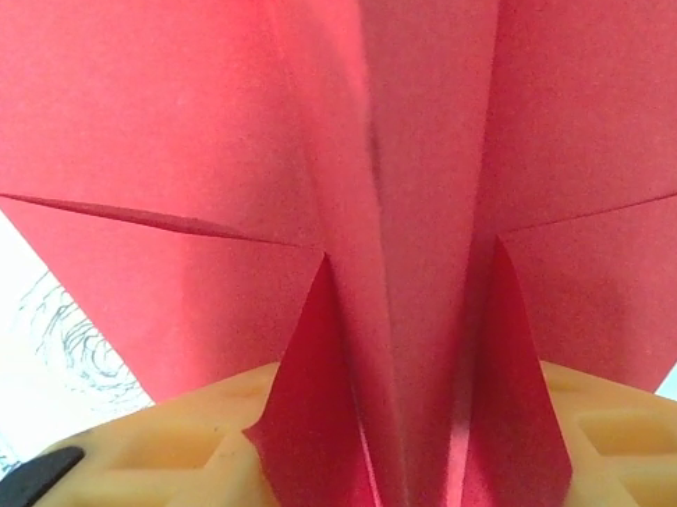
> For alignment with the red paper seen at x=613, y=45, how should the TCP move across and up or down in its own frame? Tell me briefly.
Shift 3.2 cm to the right and 5.5 cm up.
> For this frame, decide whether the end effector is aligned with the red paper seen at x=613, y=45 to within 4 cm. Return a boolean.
False
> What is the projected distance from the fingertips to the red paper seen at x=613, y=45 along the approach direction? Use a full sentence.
Depth-wise, along the approach, the red paper seen at x=613, y=45 lies in front of the fingers by 1.4 cm.
